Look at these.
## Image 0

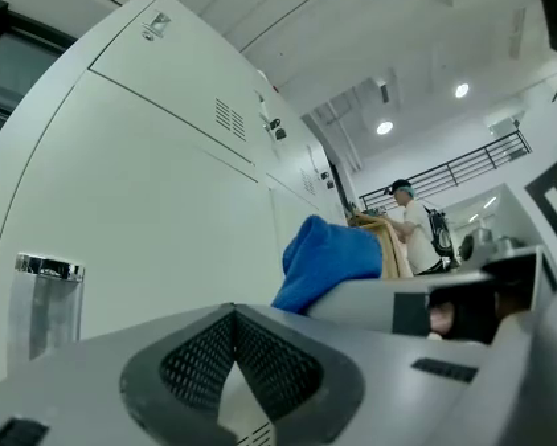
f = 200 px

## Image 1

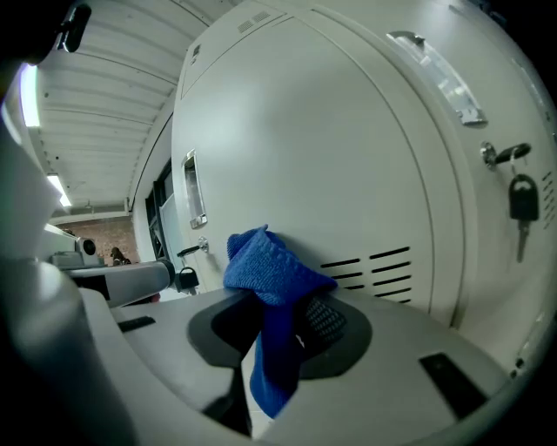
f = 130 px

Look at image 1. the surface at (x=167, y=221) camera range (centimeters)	194
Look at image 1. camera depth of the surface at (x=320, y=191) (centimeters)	9
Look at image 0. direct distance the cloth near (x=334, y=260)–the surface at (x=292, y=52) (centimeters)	190
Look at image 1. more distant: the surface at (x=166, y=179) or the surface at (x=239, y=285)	surface at (x=166, y=179)
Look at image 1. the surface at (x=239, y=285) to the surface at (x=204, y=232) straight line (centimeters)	12
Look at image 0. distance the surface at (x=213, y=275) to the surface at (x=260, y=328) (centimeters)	12
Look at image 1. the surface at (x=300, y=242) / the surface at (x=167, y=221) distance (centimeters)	275
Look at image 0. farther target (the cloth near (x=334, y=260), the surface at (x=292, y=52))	surface at (x=292, y=52)
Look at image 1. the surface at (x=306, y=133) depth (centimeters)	9
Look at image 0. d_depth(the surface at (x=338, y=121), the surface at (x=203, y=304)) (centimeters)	515
